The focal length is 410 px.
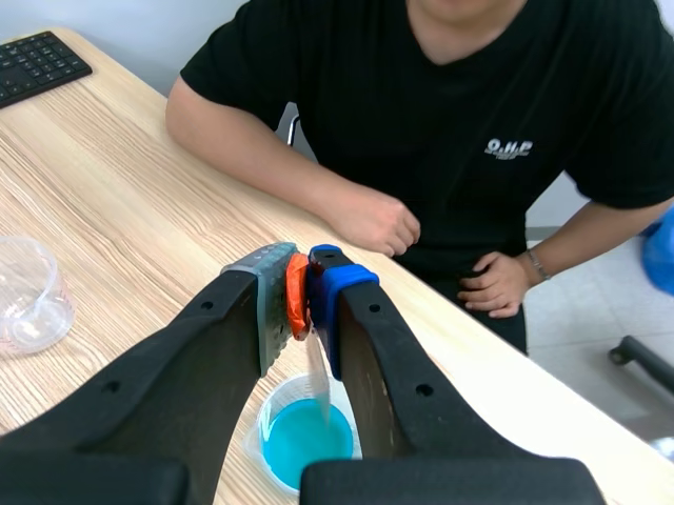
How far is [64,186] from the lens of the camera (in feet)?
1.70

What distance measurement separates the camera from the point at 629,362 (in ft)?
3.99

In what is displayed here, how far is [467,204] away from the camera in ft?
1.98

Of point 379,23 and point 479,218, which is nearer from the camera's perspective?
point 379,23

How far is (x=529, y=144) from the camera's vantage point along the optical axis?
0.52 m

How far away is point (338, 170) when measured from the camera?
60.5 centimetres

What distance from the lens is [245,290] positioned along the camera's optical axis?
0.314 feet

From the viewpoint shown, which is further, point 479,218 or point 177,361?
point 479,218

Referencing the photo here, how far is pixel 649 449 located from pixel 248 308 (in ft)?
1.77

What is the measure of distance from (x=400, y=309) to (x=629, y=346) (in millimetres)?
1035

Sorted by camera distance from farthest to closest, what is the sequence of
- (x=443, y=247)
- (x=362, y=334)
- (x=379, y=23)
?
1. (x=443, y=247)
2. (x=379, y=23)
3. (x=362, y=334)

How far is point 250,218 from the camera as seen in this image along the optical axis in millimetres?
537

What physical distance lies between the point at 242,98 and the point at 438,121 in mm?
250

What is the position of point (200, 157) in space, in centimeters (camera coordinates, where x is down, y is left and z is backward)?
(-12.9, 19.8, -56.7)

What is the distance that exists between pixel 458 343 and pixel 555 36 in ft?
1.16

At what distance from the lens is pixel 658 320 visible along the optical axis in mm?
1330

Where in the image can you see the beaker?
(299,442)

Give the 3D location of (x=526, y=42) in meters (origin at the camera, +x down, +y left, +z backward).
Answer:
(-0.221, -0.194, -0.433)

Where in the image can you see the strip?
[316,374]
